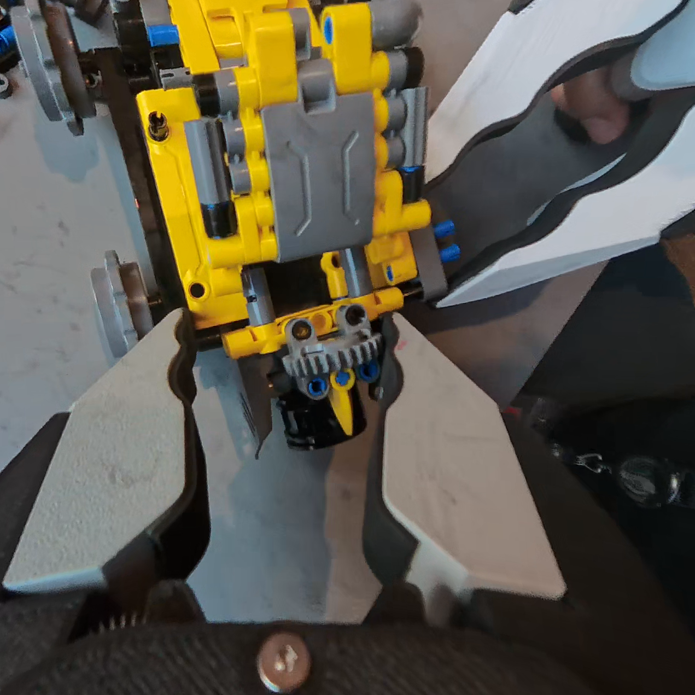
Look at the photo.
What's the z-distance of the grey gear seen at column 332, row 349 from the camera, in centimeters? Use a full sentence.
Answer:
From the look of it, the grey gear seen at column 332, row 349 is 12.3 cm from the camera.
What's the camera depth reading for the yellow brick-built vehicle seen at column 275, row 147, in centimeters? Use a full sentence.
Answer:
The image puts the yellow brick-built vehicle seen at column 275, row 147 at a depth of 10.1 cm.
What distance separates the point at column 2, row 460 from the camera, in centimeters? Use a full sentence.
Answer:
From where the picture was taken, the point at column 2, row 460 is about 14.1 cm away.
Check whether the distance from the camera to the point at column 67, row 579 is below 10 cm.
Answer:
yes
Distance between the yellow brick-built vehicle seen at column 275, row 147 and the grey gear seen at column 332, row 349 please
[centimeters] Use a full sentence.
Answer:
The actual distance between the yellow brick-built vehicle seen at column 275, row 147 and the grey gear seen at column 332, row 349 is close to 5.3 cm.
hey which is further back, the point at column 503, row 165 or the point at column 694, row 258
Use a full sentence.
Answer:
Between the point at column 503, row 165 and the point at column 694, row 258, the object deeper in the scene is the point at column 694, row 258.
The point at column 317, row 463 closer than the point at column 478, row 96?
Answer:
no
